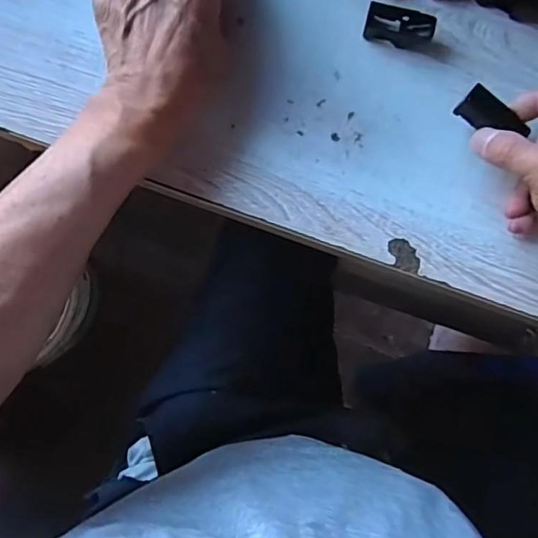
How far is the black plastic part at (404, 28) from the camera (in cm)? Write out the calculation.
Edges: (365, 20), (434, 35)
Real size ≈ 5.2 cm
Apparent size = √((434 - 365)² + (35 - 20)²) = 71 px
Focal length ≈ 550 px
Depth = focal length × real size / apparent size = 550 × 5.2 / 71 = 40.3 cm
